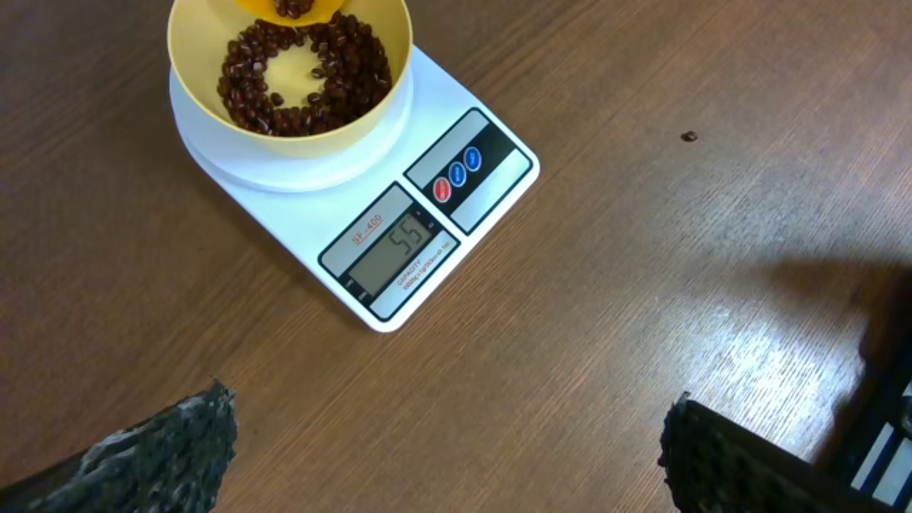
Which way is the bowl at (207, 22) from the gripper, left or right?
left
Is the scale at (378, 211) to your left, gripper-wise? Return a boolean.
true
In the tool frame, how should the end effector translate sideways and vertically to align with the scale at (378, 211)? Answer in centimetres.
4.7 left and 2.6 down
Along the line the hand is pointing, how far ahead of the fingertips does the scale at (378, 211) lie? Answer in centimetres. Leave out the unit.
19.2
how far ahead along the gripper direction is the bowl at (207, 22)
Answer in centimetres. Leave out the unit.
20.3
